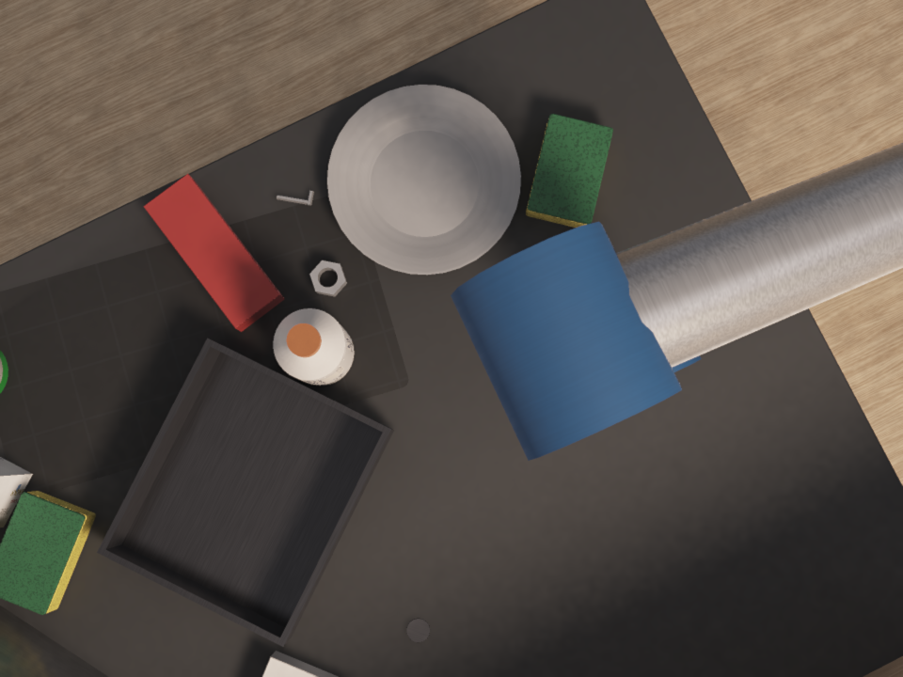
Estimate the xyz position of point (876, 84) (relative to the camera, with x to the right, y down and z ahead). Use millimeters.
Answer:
(753, -451, 2051)

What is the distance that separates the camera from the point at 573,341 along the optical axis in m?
0.563

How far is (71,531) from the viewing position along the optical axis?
1125 millimetres

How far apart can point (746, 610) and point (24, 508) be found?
28.32 inches

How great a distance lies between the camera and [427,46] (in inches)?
81.01

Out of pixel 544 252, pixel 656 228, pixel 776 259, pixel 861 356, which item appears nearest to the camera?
pixel 544 252

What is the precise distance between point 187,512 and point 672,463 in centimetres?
49.1

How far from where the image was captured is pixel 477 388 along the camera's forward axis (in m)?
1.178

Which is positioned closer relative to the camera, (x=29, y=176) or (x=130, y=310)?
(x=130, y=310)

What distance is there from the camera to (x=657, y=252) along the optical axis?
0.604 m

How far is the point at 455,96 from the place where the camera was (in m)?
1.182

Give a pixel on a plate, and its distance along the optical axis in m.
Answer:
[423, 180], 1.193 m

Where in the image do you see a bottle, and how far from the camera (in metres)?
(313, 347), 1.037 metres

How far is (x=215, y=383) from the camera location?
117.5 cm

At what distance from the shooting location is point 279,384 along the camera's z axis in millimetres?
1175

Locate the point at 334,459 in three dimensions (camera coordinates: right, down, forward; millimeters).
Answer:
(-118, 122, 1168)

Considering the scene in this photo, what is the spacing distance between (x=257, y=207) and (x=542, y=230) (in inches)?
11.63

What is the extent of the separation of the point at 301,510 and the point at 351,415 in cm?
12.1

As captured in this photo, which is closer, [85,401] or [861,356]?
[85,401]
